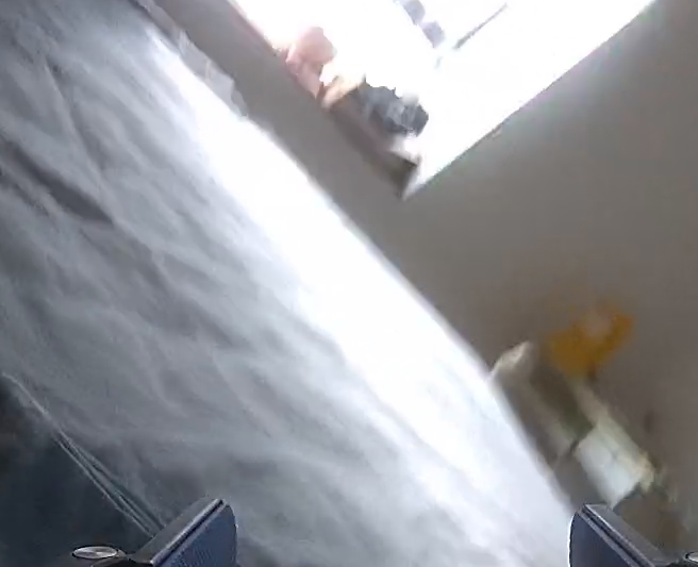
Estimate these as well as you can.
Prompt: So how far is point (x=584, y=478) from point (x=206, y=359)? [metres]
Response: Around 1.891 m.

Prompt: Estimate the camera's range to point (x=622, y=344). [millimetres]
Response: Around 2622 mm.

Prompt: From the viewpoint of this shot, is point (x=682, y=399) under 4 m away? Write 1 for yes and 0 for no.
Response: 1

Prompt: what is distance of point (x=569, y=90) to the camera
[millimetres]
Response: Around 2396 mm.

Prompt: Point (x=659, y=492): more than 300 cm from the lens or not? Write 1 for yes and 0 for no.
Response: 0

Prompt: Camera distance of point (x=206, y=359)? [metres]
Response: Around 0.523 m.

